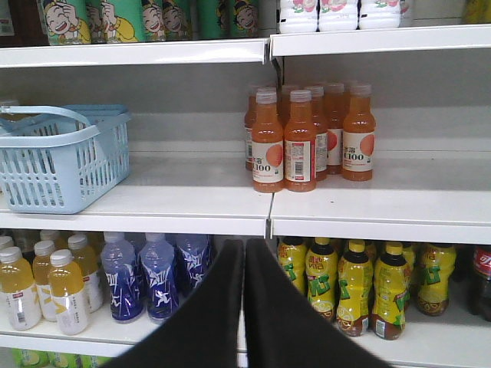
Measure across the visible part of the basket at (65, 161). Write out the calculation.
True span ≈ 19.3 cm
Edge pixels: (65, 106), (65, 213)
Span in pixels = 213 − 106 = 107 px
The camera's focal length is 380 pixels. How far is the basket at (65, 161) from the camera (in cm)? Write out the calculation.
Distance = focal length × true span ÷ span in pixels = 380 × 19.3 ÷ 107 = 68.5 cm
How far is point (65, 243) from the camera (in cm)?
86.5
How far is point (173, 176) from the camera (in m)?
0.877
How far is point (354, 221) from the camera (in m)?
0.635
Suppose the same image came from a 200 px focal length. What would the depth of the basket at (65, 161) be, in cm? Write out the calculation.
Distance = focal length × true span ÷ span in pixels = 200 × 19.3 ÷ 107 = 36.1 cm
